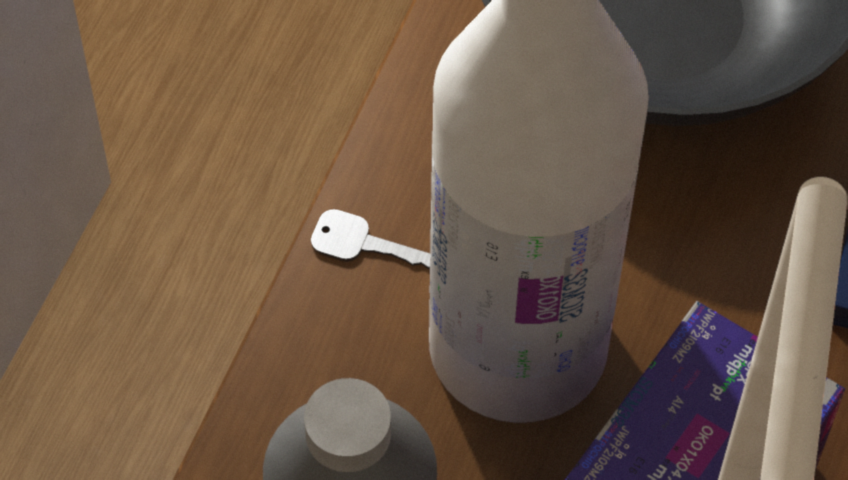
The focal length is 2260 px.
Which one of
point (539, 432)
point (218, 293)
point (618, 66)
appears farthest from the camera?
point (218, 293)

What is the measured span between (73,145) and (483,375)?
0.873 metres

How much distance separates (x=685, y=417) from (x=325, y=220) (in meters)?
0.204

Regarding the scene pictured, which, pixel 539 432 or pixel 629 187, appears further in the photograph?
pixel 539 432

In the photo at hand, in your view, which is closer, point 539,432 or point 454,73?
point 454,73

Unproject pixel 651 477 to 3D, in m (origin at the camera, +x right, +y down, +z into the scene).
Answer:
(0.085, 0.089, 0.849)

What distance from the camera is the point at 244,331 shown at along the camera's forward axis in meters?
1.765

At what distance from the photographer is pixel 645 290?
97.2 cm

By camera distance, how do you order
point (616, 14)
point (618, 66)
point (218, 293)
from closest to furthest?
point (618, 66), point (616, 14), point (218, 293)

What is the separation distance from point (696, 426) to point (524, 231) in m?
0.113

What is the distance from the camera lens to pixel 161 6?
1.926m

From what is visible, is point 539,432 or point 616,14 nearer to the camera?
point 539,432

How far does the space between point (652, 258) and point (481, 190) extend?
20.3cm

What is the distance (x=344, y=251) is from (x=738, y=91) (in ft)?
0.631

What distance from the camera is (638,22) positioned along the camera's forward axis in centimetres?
104.0

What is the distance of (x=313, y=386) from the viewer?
948 millimetres

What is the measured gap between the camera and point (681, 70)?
102.7 centimetres

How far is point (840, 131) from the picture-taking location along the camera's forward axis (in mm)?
1015

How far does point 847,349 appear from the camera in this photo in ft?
3.144

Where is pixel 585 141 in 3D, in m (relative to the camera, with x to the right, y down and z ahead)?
(0.055, -0.034, 0.773)

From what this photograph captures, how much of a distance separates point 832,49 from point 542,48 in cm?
27.8

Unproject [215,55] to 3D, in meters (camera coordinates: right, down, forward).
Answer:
(-0.175, -0.155, 1.900)

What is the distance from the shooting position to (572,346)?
892 mm
